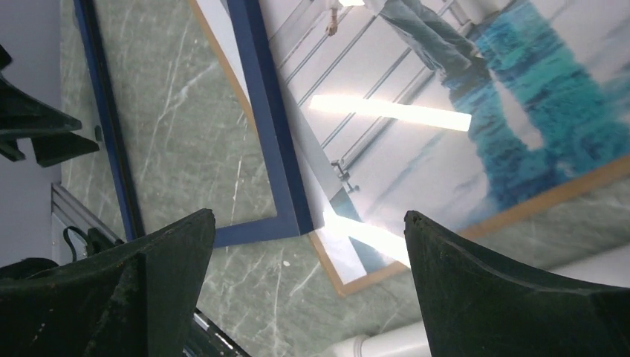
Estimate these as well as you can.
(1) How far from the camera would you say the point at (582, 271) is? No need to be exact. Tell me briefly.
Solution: Its depth is about 17 cm.
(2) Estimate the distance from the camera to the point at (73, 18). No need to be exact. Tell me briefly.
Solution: The depth is 54 cm.
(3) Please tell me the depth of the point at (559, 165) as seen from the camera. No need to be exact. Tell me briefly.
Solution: Maybe 18 cm.
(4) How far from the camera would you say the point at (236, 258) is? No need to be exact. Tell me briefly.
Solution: I'd estimate 36 cm.
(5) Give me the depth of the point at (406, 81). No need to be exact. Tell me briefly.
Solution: Maybe 23 cm.
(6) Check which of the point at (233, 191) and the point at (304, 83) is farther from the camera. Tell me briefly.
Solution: That would be the point at (233, 191).
